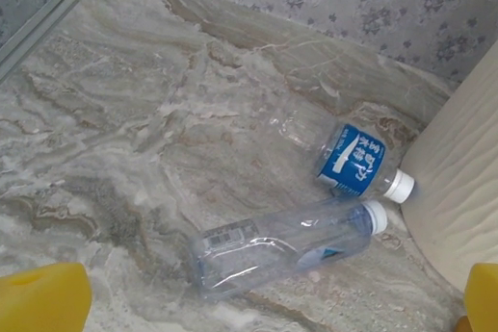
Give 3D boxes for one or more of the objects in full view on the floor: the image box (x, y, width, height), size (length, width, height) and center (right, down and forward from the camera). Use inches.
1. clear plastic bottle: [191, 197, 196, 102], [7.0, 2.0, 2.1], [1.5, 2.7, 13.2] in
2. clear plastic bottle: [269, 96, 145, 107], [6.6, 4.0, 2.5], [3.8, -1.0, 15.5] in

